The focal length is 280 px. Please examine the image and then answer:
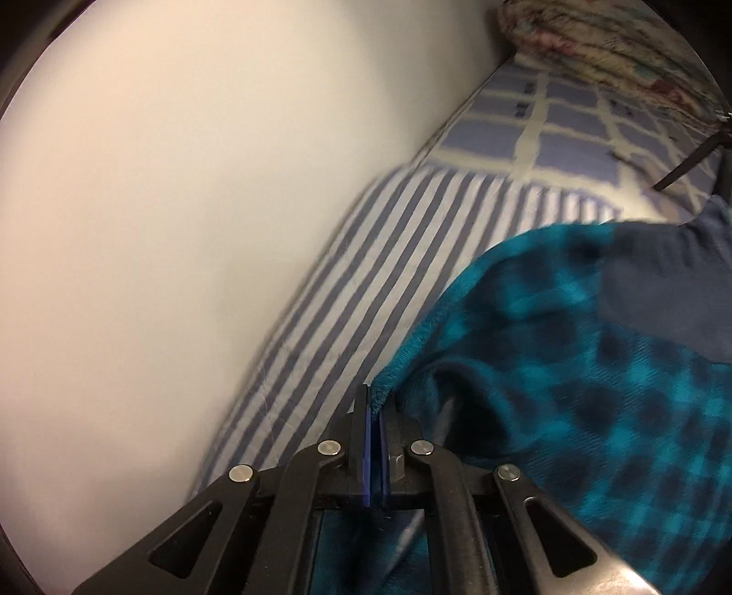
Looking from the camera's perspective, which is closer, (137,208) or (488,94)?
(137,208)

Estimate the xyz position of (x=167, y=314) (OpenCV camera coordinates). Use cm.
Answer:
(-18.0, 0.1, 21.8)

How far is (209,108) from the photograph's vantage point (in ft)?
0.533

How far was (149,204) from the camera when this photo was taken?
0.165 meters

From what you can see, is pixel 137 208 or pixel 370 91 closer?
pixel 137 208

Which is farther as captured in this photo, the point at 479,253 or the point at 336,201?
the point at 336,201

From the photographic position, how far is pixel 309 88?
8.73 inches

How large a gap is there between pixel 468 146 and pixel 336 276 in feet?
0.893

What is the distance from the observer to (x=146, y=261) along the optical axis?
0.182 m

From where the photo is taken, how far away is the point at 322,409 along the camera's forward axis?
0.212m

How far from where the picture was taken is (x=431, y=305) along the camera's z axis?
22.6cm

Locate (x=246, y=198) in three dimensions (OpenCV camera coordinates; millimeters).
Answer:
(-110, -109, 238)

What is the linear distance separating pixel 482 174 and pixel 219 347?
0.353 meters

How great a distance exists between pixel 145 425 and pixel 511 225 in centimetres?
43.1

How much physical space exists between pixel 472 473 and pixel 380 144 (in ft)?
1.281

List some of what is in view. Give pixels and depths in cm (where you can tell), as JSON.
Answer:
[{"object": "garment", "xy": [663, 284]}, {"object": "white wall", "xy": [160, 206], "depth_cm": 17.3}, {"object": "checked blue sheet", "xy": [571, 133], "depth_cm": 28.6}, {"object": "floral pillow", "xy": [608, 41]}]

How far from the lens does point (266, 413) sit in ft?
0.739

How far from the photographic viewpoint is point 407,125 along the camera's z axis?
14.15 inches
